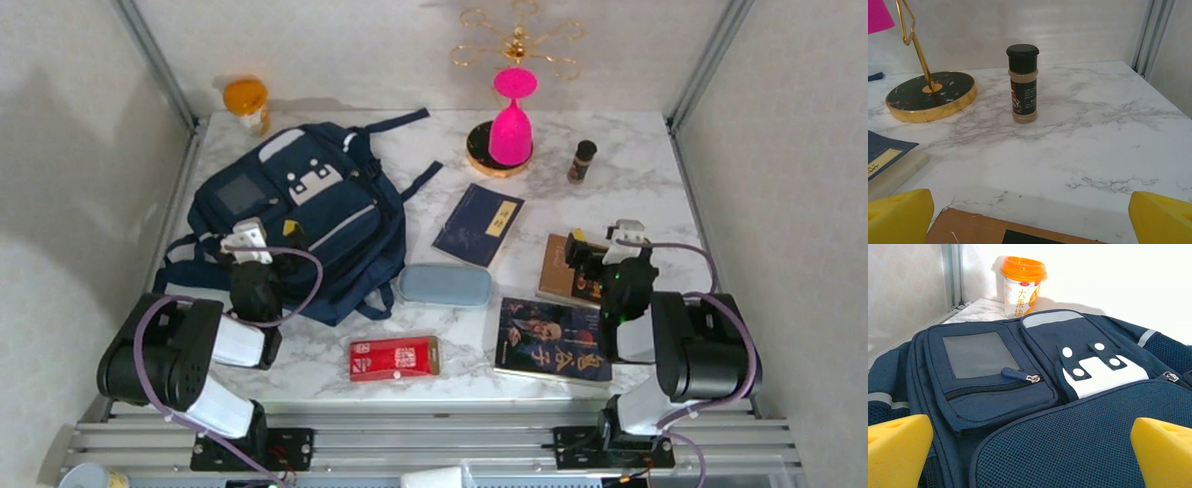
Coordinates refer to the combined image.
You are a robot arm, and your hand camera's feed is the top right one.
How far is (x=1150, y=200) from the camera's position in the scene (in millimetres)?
79

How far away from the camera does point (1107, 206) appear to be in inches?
7.48

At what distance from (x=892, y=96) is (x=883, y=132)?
80 mm

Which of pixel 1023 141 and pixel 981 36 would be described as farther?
pixel 981 36

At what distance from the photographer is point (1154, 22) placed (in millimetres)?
408

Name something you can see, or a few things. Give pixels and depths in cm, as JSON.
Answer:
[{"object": "spice bottle", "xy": [1023, 84], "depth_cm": 26.1}]

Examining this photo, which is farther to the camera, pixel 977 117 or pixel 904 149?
pixel 977 117

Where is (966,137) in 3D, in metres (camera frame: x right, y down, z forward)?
(-0.089, 0.020, 0.280)

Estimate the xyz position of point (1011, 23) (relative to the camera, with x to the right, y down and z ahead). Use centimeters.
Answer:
(-3.9, -20.8, 41.5)

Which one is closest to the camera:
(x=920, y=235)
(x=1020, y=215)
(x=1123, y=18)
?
(x=920, y=235)

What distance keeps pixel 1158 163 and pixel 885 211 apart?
25.5cm

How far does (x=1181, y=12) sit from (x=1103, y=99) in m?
0.218

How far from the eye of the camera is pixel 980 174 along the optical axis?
8.98 inches

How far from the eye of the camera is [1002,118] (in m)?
0.313

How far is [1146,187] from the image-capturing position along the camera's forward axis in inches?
8.04

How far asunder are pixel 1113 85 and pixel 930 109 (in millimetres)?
328

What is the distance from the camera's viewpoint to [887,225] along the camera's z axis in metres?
0.067

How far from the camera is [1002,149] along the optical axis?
0.258 meters
